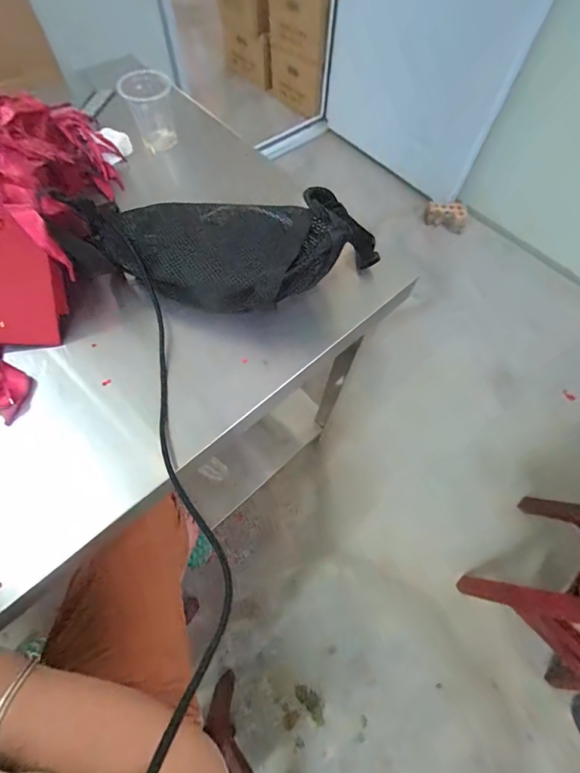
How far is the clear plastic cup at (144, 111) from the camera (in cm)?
53.9
